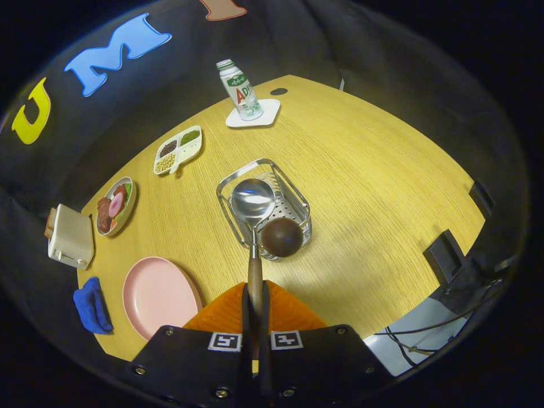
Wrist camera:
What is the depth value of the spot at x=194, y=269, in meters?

About 0.264m from the camera.

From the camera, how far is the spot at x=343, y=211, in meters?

That's 0.255m.

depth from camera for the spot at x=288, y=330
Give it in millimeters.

The spot at x=288, y=330 sits about 73mm away.

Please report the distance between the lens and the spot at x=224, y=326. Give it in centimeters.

The spot at x=224, y=326 sits about 7.5cm away.

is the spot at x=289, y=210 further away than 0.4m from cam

No.

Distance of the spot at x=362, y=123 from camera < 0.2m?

No.

